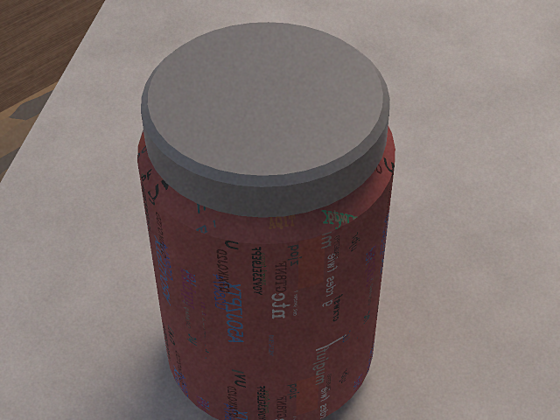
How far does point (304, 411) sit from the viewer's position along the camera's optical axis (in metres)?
0.313

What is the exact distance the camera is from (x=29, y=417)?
328mm

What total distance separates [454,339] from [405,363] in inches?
0.83

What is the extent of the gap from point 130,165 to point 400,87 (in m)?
0.128

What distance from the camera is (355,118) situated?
25.3 centimetres

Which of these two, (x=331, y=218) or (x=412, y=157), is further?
(x=412, y=157)

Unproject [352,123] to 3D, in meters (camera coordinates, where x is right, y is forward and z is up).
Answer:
(0.019, 0.252, 0.022)

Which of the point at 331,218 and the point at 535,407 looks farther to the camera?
the point at 535,407

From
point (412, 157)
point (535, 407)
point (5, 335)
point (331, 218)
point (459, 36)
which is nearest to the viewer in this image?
point (331, 218)

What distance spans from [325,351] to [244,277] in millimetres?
46

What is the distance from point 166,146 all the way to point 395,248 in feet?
0.507

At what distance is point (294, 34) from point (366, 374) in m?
0.121

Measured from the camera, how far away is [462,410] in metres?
0.330

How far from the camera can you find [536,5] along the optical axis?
48.8cm

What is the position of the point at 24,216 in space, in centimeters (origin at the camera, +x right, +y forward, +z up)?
(-10.3, 39.1, -0.3)

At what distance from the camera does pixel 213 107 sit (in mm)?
256

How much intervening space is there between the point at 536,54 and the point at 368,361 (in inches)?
8.04

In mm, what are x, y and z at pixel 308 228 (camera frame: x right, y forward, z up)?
(7, 251, -5)

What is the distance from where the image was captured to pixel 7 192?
1.315 ft

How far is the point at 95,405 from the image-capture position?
0.332 m

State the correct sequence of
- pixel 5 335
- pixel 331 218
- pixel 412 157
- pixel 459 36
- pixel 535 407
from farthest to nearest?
pixel 459 36
pixel 412 157
pixel 5 335
pixel 535 407
pixel 331 218

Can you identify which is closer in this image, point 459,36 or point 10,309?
point 10,309

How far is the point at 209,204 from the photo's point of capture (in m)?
0.248
